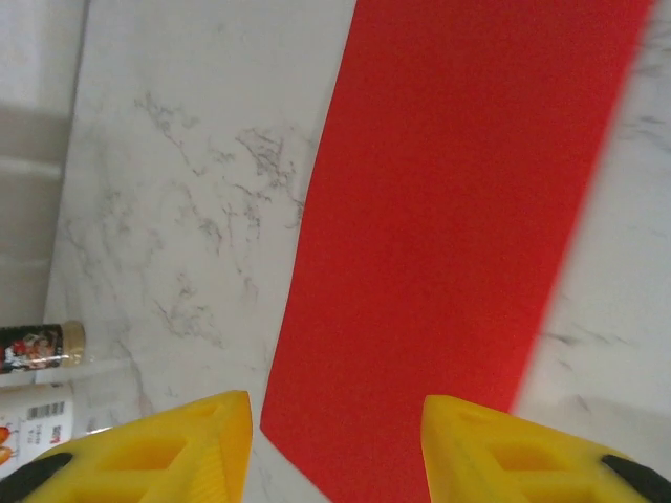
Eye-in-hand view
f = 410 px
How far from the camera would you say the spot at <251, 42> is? Around 20.2 cm.
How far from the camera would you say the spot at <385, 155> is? Around 14.5 cm.
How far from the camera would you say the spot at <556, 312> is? Around 10.7 cm.
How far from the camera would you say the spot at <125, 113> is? Around 30.7 cm.
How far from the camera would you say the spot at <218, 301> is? Around 21.3 cm.
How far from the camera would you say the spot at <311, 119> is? Around 17.1 cm.
